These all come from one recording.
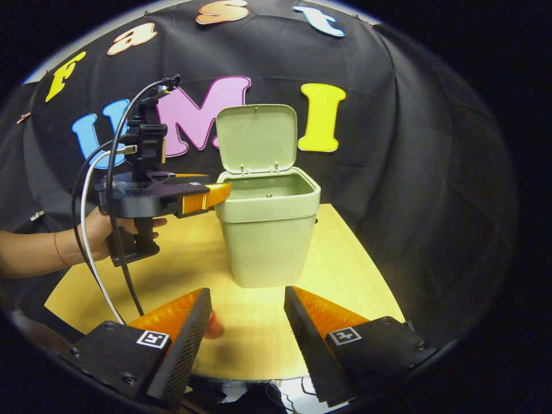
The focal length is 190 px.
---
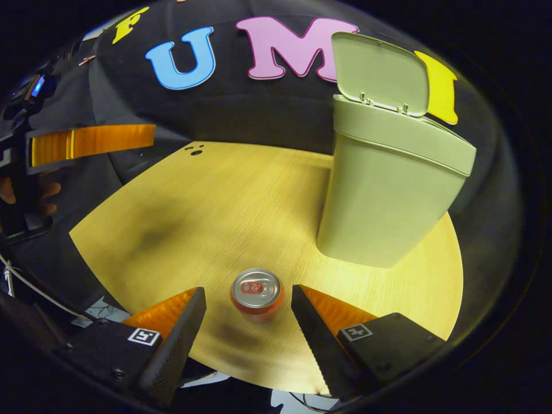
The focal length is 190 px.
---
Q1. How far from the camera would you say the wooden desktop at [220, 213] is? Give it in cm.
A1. 42.3

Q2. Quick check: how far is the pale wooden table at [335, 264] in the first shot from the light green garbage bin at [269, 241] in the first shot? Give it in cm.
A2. 27.0

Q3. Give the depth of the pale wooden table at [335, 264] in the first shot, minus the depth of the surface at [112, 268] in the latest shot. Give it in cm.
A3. 23.3

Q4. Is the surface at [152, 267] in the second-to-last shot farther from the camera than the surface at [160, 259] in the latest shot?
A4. Yep.

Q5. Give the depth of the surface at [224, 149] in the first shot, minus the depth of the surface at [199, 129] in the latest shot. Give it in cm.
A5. -29.2

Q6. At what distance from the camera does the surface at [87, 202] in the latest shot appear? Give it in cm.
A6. 55.6

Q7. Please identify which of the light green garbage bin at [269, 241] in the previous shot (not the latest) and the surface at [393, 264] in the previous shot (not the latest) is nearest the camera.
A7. light green garbage bin at [269, 241] in the previous shot (not the latest)

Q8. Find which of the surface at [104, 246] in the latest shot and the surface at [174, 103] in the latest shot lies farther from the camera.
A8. surface at [174, 103] in the latest shot

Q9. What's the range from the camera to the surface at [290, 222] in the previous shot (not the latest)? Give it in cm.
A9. 34.1

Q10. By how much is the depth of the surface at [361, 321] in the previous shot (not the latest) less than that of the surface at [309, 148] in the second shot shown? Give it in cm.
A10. 56.7

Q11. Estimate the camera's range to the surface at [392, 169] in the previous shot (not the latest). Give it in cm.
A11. 64.5

